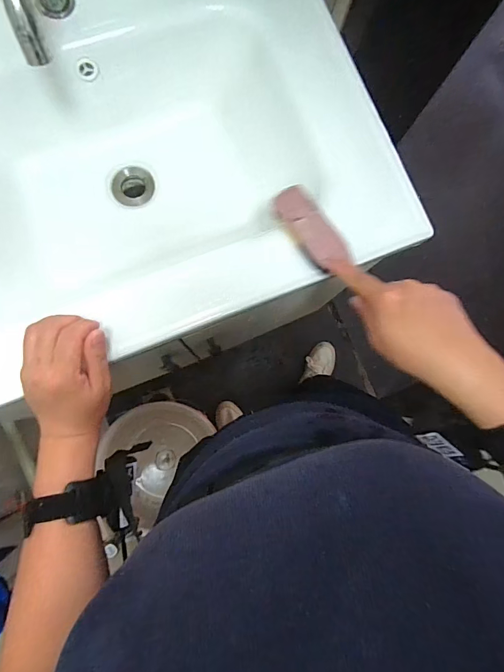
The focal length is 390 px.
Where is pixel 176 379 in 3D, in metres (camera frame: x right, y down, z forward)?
(-0.256, 0.149, 1.325)

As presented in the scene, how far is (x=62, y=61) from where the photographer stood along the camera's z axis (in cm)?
48.6

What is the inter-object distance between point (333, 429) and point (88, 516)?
0.24 metres

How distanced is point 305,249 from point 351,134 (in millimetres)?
170

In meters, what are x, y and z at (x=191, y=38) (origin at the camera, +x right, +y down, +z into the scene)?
(-0.079, -0.388, 0.508)

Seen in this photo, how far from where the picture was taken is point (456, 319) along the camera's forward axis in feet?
1.06

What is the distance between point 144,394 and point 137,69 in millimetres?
982

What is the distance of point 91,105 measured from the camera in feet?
1.70

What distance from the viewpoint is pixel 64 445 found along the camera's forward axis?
13.91 inches

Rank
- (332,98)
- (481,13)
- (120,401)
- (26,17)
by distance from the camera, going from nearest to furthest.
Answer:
(26,17)
(332,98)
(481,13)
(120,401)

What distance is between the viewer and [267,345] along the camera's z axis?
4.243ft

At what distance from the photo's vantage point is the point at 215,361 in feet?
4.35

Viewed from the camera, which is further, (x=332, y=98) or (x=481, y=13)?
(x=481, y=13)

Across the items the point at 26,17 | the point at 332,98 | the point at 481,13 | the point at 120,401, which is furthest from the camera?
the point at 120,401

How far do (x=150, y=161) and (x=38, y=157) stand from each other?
14.4 cm

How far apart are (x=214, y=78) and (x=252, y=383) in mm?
943

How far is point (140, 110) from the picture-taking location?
1.766ft

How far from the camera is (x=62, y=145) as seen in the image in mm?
518

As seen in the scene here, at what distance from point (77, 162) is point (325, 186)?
0.34 m

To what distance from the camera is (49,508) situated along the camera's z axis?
0.34 m

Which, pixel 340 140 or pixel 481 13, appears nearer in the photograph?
pixel 340 140

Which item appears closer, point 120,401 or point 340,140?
point 340,140

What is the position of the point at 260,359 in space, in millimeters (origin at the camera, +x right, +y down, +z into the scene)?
(30, 80, 1303)
